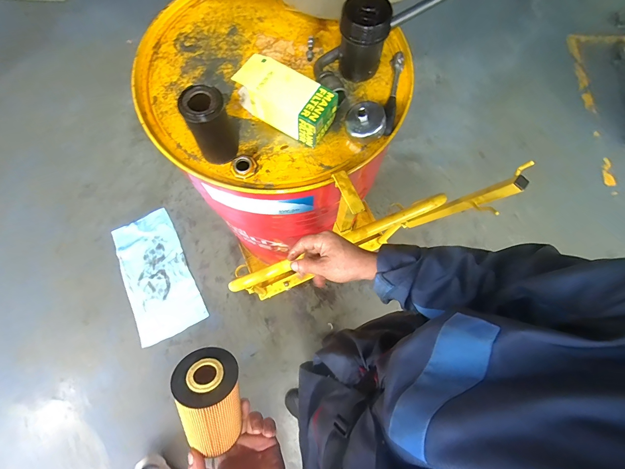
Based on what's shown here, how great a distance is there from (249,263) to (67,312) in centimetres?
85.2

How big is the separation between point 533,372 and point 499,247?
1427 millimetres

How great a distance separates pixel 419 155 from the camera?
1607 mm

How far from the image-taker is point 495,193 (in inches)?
25.08

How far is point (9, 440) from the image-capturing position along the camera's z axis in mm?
1272

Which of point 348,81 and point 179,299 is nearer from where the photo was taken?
point 348,81

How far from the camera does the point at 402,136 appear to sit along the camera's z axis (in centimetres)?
156.8

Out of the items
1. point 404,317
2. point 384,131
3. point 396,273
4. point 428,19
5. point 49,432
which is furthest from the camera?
point 428,19

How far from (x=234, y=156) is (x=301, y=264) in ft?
0.87

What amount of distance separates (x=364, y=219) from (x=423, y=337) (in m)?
1.14

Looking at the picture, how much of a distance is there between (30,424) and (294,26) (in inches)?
72.85

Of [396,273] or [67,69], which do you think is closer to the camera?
[396,273]

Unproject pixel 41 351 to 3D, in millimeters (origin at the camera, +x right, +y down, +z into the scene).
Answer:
(-1173, 508, 1307)

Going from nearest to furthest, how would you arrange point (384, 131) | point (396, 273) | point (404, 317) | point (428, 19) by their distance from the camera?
point (396, 273) → point (404, 317) → point (384, 131) → point (428, 19)

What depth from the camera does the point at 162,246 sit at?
1.47 metres

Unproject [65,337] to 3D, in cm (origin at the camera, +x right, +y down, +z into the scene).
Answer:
(-108.2, 45.4, 132.4)

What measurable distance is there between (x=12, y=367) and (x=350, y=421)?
179.8 centimetres

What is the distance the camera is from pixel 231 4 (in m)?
0.69

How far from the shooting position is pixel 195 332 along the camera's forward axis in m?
1.34

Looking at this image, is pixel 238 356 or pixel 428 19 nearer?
pixel 238 356

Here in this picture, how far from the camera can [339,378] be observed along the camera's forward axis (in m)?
0.43

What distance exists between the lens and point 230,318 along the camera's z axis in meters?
1.36

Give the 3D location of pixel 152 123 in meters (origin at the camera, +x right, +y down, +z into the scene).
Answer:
(-0.315, -0.218, 0.593)
